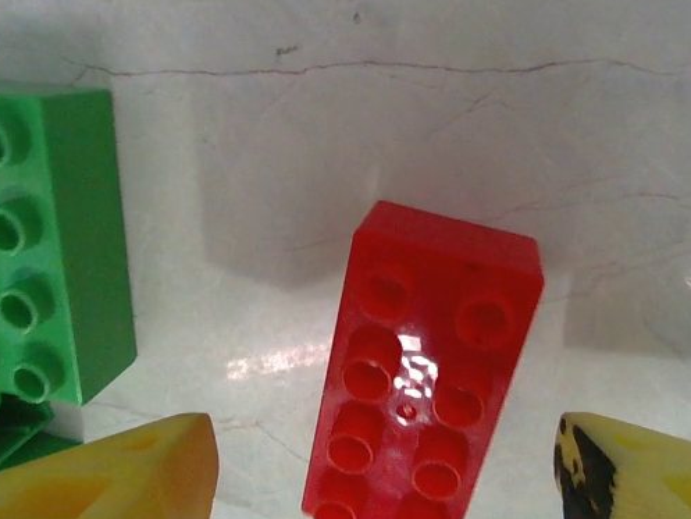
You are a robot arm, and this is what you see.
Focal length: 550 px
Euclidean distance the glossy rectangular red brick at x=424, y=373 to the spot at pixel x=271, y=415 (m):
0.051
depth at the glossy rectangular red brick at x=424, y=373 (m):
0.094
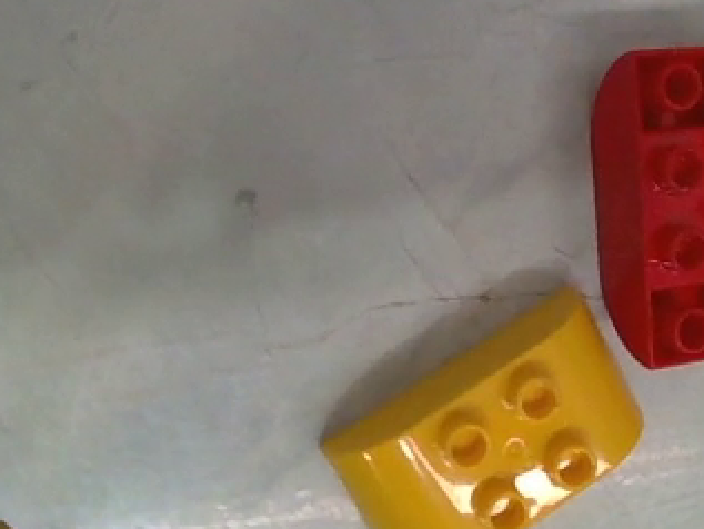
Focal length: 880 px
Euclidean distance the red brick at x=691, y=234 to the yellow brick at x=485, y=467 (m):
0.061
depth at the yellow brick at x=485, y=467 (m):
0.168
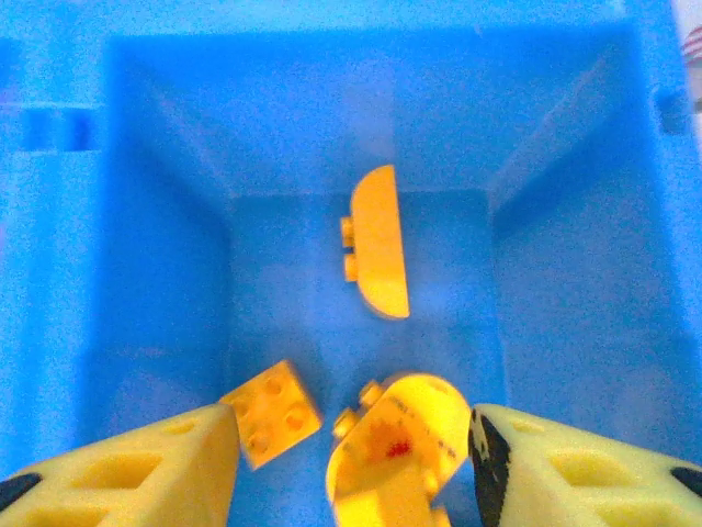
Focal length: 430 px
Euclidean distance the spot at pixel x=642, y=305 to the rounded lego at x=407, y=422 (m):
0.089
depth at the rounded lego at x=407, y=422 (m):
0.162
